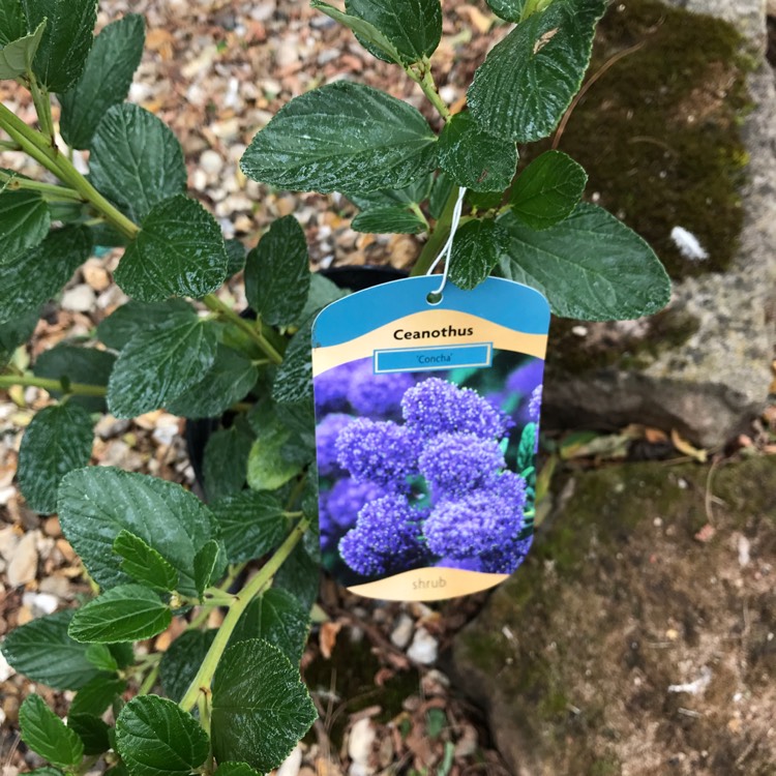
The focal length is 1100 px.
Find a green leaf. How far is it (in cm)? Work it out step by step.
Position in the image: (342, 143)
Endpoints: (245, 151), (434, 137)
Size in pixels = √((434 - 245)² + (151 - 137)²) = 190 px
Actual size ≈ 6.5 cm
Distance from the camera = focal length · actual size / size in pixels = 1100 · 6.5 / 190 = 37.6 cm
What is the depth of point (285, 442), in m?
0.542
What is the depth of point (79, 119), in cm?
46.0
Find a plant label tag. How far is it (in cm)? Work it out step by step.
Position in the image: (427, 435)
Endpoints: (412, 599), (437, 279)
Size in pixels = √((437 - 412)² + (599 - 279)²) = 321 px
Actual size ≈ 13.0 cm
Distance from the camera = focal length · actual size / size in pixels = 1100 · 13.0 / 321 = 44.5 cm
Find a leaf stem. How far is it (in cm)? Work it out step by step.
Position in the image: (236, 615)
Endpoints: (182, 708), (304, 517)
Size in pixels = √((304 - 182)² + (708 - 517)²) = 227 px
Actual size ≈ 8.9 cm
Distance from the camera = focal length · actual size / size in pixels = 1100 · 8.9 / 227 = 43.1 cm
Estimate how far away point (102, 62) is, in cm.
45.8
